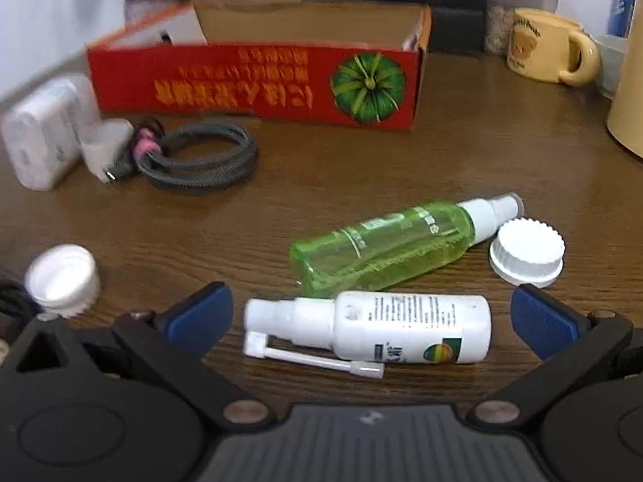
Across, is the green spray bottle bigger than 2 centimeters? Return a boolean.

true

Which one is closer up, the red cardboard box or the yellow mug? Tell me briefly.

The red cardboard box is closest.

What's the z-distance of the green spray bottle from the camera? Tell me briefly.

Its depth is about 18.4 centimeters.

Quick check: how far is the green spray bottle located at x=383, y=251 from the yellow mug located at x=549, y=46? Tell me briefly.

Roughly 40.6 centimeters.

